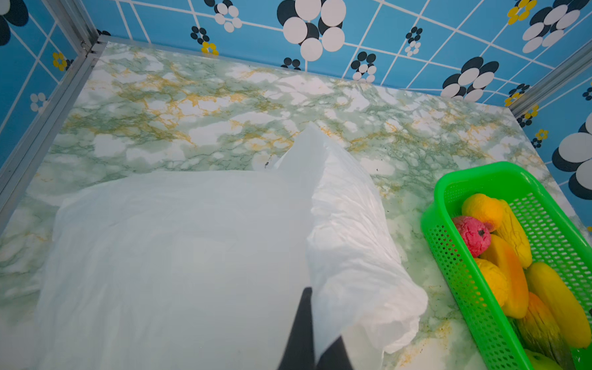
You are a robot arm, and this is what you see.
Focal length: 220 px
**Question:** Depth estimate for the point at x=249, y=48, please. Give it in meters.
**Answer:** Approx. 0.52 m.

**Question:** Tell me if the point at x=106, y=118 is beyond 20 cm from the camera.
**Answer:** Yep.

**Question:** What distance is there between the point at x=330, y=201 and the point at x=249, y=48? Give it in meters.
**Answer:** Approx. 0.52 m.

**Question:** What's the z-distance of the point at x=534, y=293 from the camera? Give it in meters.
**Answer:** Approx. 0.36 m.

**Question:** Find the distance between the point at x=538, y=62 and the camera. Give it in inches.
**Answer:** Approx. 22 in.

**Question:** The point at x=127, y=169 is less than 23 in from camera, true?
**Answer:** Yep.

